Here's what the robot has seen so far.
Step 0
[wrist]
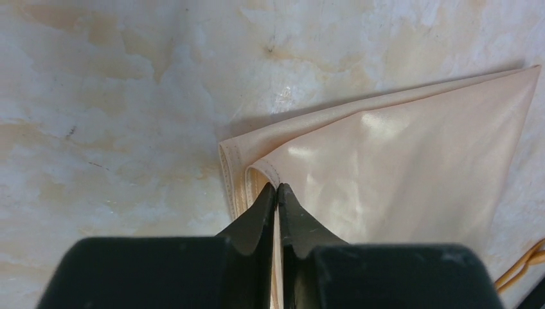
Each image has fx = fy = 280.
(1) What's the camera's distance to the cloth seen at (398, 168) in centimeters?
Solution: 21 cm
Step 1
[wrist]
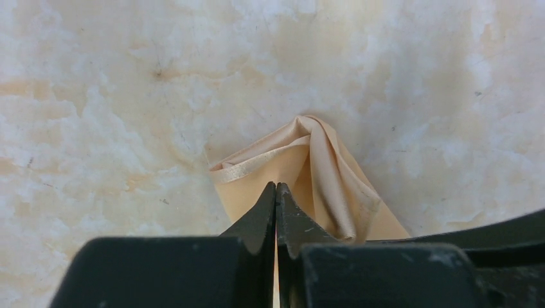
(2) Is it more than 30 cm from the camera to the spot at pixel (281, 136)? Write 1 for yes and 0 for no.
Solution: 0
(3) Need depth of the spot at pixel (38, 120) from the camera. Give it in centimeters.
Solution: 18 cm
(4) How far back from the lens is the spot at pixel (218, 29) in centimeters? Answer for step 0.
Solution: 13 cm
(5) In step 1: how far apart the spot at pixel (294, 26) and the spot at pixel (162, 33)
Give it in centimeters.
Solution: 8 cm
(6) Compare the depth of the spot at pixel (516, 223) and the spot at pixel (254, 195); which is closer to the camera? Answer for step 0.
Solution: the spot at pixel (254, 195)
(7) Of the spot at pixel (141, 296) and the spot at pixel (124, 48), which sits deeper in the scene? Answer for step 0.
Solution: the spot at pixel (124, 48)
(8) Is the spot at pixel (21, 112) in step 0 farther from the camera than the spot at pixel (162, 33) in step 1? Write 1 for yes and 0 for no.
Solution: 0
